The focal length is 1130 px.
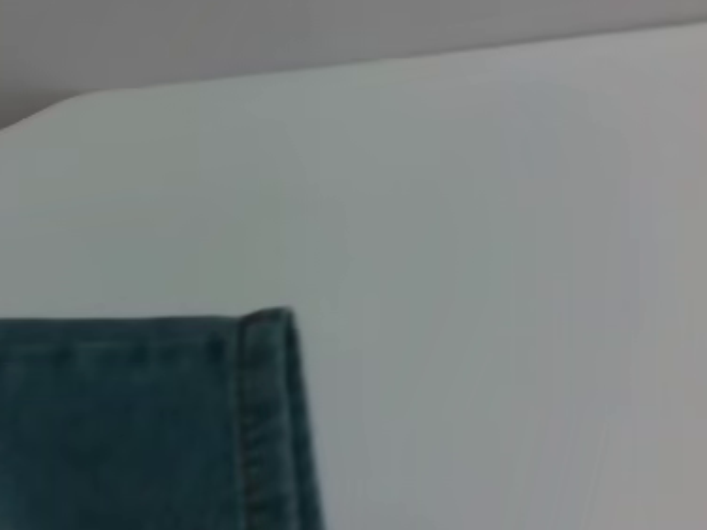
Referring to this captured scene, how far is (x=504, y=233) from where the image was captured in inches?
17.05

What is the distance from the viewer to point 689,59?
0.49m

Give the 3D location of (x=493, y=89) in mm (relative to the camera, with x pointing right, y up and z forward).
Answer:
(59, 74, 488)

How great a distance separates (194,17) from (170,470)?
0.21 m

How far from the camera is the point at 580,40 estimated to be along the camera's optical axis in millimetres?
505

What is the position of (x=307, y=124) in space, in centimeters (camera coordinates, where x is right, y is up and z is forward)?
(-2.0, 6.0, 48.3)

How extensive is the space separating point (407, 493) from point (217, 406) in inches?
2.79

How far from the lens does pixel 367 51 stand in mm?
502

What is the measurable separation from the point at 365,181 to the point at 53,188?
0.13 meters

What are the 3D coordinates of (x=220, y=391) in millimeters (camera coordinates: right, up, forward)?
(-45, -44, 387)

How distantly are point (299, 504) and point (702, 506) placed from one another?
12.1 cm

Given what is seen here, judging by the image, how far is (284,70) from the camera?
1.667 ft

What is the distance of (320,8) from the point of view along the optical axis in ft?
1.57

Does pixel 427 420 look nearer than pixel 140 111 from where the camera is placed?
Yes

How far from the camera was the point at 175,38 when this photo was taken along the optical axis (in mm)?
489

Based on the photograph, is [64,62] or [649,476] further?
[64,62]

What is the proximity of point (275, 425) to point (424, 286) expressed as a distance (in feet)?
0.26

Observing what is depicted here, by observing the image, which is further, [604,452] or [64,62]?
[64,62]

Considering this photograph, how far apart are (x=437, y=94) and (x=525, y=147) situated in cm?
4.9

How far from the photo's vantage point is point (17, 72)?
1.635 ft

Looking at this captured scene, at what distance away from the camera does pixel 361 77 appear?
501mm
